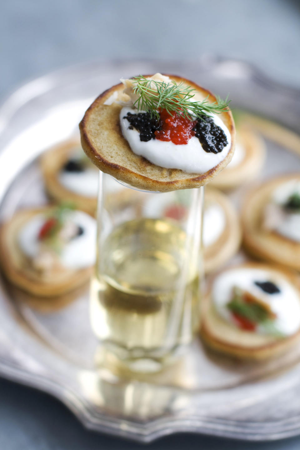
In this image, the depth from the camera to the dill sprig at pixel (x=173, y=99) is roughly 12 inches.
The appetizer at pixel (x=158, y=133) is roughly 2 inches across.
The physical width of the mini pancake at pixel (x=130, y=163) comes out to 2 inches.
